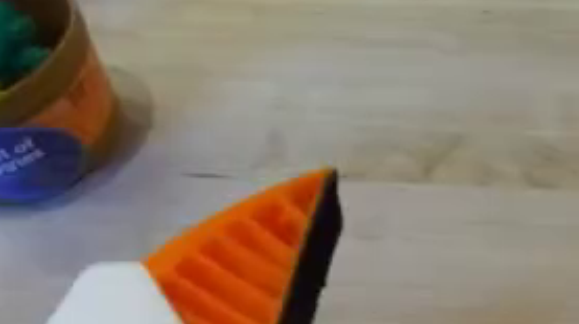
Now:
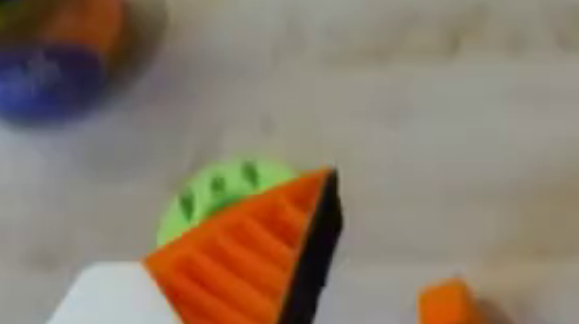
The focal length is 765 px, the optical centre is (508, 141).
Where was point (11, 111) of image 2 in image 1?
out of view
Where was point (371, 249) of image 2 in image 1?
out of view
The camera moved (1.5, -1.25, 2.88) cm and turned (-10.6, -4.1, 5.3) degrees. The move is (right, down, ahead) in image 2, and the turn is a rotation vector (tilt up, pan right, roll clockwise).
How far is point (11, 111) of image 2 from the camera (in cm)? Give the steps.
Match in image 1: out of view, so can't triangulate
Estimated depth ≈ 47.3 cm
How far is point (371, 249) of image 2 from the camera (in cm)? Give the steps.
Match in image 1: out of view, so can't triangulate
Estimated depth ≈ 42.4 cm
